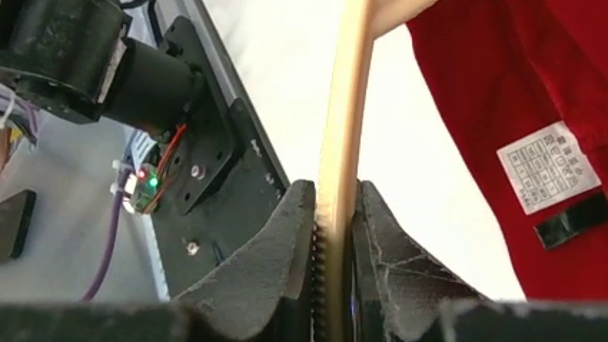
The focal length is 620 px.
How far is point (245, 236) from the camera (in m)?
0.385
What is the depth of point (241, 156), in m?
0.419
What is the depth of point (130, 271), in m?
0.471
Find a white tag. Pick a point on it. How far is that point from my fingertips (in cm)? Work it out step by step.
Where the fingertips would meet: at (333, 190), depth ≈ 15.0 cm
White tag: at (551, 175), depth ≈ 24.4 cm
Forward = object depth − fingertip depth = 24.4 − 15.0 = 9.4 cm
Right of the fingertips ≈ 8.5 cm
Down from the fingertips ≈ 0.5 cm
Distance = √(forward² + right² + down²) = √(9.4² + 8.5² + 0.5²) = 12.7 cm
